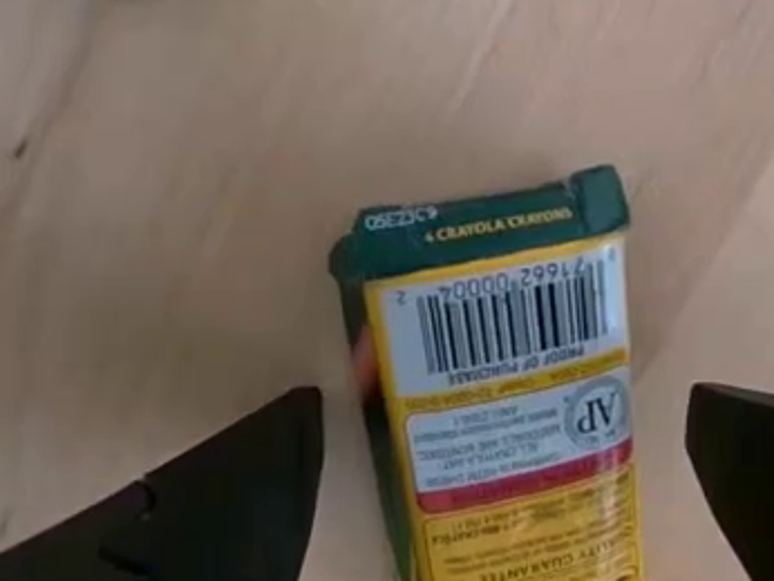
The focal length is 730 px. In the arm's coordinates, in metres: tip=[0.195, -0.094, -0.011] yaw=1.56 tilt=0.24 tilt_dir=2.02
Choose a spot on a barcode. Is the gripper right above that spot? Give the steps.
Barcode: at (491, 329)
Spot straight below the gripper: (516, 418)
Gap right in the picture ≈ -0.006 m
Gap up in the picture ≈ 0.017 m
Picture right, in the arm's axes = (cos(yaw), sin(yaw)) = (cos(1.56), sin(1.56)) = (0.011, 1.000)
Picture up, in the arm's axes = (-sin(yaw), cos(yaw)) = (-1.000, 0.011)
Move = gap right × picture right + gap up × picture up = -0.006 × (0.011, 1.000) + 0.017 × (-1.000, 0.011) = (-0.017, -0.006) m
New position = tip + move = (0.195, -0.094) + (-0.017, -0.006) = (0.178, -0.100) m
Distance to move = √((-0.017)² + (-0.006)²) = 0.018 m
Lined up (within 0.02 m)? 0.018 < 0.02, so yes
